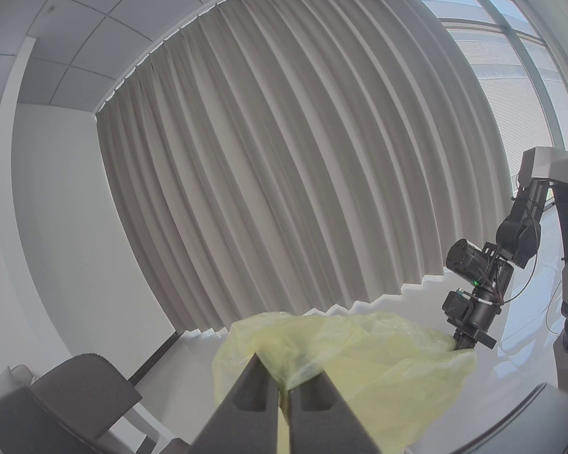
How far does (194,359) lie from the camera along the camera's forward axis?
133.5 cm

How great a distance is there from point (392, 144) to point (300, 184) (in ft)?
2.152

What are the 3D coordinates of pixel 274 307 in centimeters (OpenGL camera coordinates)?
(-7.4, -66.1, -146.4)

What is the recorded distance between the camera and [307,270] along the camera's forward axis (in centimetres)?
136.0

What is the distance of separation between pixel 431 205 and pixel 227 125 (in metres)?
1.527

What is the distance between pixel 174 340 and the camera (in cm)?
170.3

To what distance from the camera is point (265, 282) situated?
1.469 meters

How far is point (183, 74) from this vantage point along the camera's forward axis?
48.65 inches

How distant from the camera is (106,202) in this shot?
152.1 cm

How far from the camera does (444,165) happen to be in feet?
3.214

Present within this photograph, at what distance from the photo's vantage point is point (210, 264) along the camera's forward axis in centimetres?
155.5

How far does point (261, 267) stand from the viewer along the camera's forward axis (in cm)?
146.0

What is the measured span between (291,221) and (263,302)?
70.5cm

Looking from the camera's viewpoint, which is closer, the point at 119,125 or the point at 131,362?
the point at 131,362

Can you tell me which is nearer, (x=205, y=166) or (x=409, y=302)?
(x=409, y=302)

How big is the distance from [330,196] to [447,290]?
1.045 meters

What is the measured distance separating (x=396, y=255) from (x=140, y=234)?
226.8cm

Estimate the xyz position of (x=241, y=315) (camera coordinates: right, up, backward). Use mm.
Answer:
(-369, -766, -1504)

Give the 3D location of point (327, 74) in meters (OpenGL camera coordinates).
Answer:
(0.289, 1.016, -1.046)

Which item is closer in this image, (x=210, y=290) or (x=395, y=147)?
(x=395, y=147)

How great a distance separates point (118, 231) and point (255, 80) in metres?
1.923
